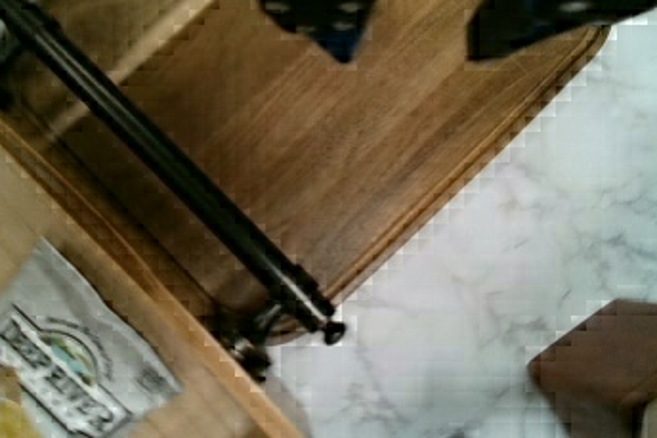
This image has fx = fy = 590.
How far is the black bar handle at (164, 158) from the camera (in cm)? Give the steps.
Physical span ~ 1.9 cm
Edge pixels: (153, 170), (176, 147)
Span in pixels = sqrt((176 - 153)**2 + (170 - 147)**2) = 33 px
Distance = focal length * physical span / span in pixels = 590 * 1.9 / 33 = 34.0 cm
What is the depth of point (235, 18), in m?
0.430
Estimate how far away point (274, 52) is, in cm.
42.9
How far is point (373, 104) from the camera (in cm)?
42.6
